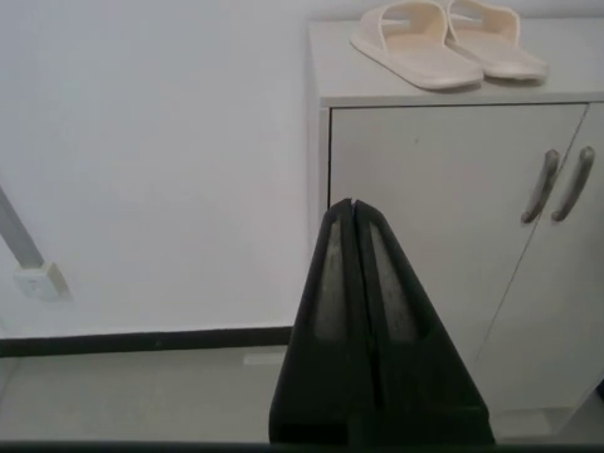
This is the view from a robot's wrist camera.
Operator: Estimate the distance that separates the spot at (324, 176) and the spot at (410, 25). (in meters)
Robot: 0.17
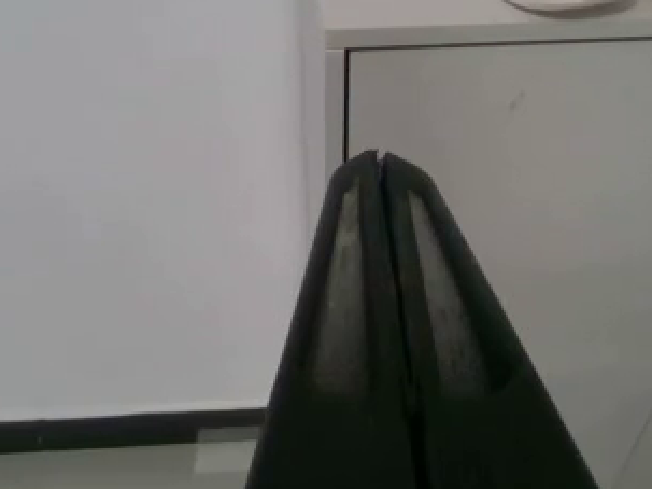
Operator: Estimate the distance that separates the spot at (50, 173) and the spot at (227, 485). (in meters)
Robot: 0.42
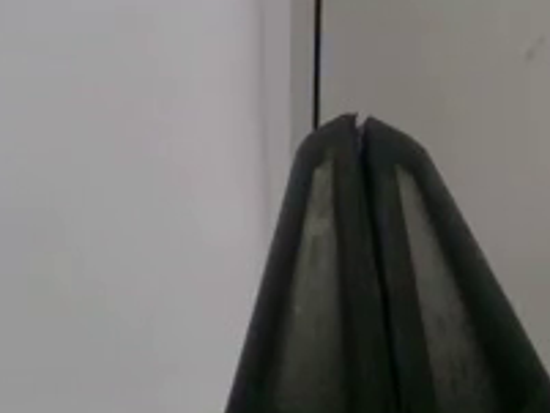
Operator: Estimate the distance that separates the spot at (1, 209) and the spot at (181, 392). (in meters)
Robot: 0.24
